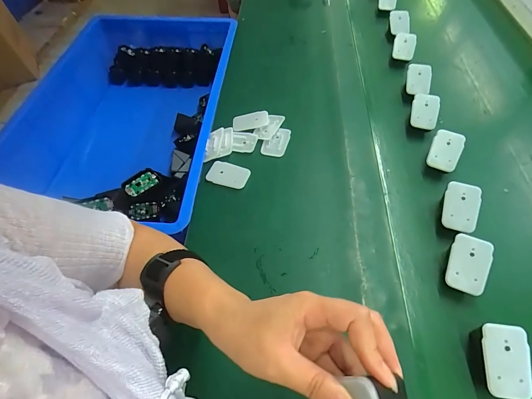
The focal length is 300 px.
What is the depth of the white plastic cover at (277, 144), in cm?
54.4
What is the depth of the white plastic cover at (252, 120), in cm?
56.8
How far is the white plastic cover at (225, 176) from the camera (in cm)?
50.2
